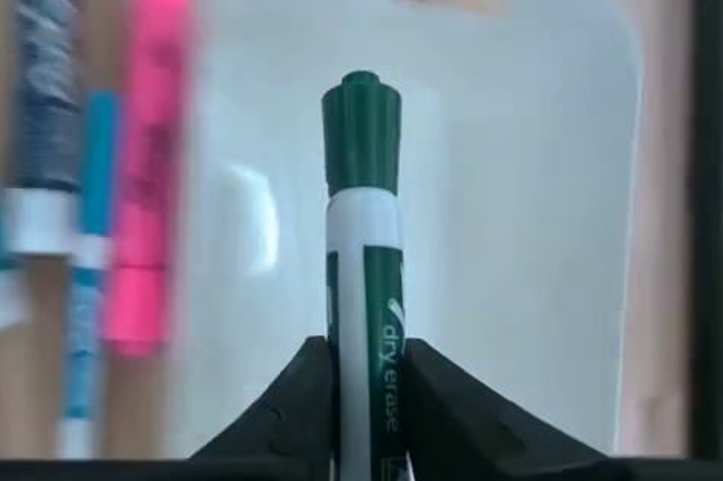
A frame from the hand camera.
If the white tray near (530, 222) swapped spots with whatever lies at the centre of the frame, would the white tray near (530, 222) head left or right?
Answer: left
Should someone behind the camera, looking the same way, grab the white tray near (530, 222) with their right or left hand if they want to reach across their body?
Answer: left
